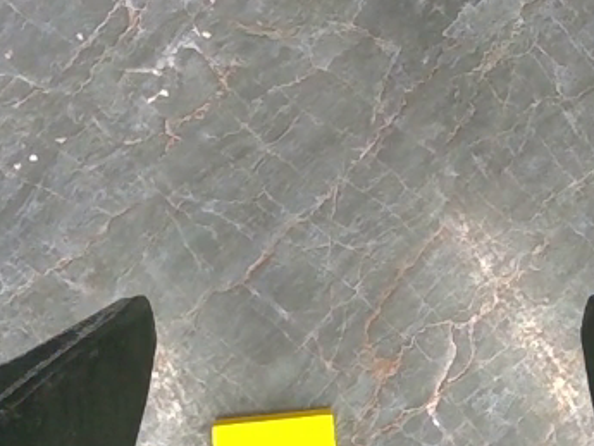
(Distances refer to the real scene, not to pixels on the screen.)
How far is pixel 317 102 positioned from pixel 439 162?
6.0 centimetres

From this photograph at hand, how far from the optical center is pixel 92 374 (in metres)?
0.119

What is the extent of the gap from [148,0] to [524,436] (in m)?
0.253

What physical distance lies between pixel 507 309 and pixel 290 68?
0.472 ft

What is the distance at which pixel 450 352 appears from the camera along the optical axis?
32.5 cm

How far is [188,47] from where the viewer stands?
0.329 m

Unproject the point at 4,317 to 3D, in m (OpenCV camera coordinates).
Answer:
(-0.120, 0.039, 0.324)

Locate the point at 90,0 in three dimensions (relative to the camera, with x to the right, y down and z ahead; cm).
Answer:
(-8.8, -9.6, 33.0)

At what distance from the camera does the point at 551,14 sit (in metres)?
0.331

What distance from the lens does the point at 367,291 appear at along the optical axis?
0.325 m

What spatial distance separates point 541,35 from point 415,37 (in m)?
0.059

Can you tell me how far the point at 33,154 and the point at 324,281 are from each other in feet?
0.440

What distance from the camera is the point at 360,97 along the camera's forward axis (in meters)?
0.329

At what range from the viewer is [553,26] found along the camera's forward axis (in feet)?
1.086

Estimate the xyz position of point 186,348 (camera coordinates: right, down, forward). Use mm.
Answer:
(-46, 53, 324)

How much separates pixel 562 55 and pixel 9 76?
0.243 m

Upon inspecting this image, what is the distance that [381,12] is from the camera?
330 millimetres

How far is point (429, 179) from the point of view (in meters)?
0.328
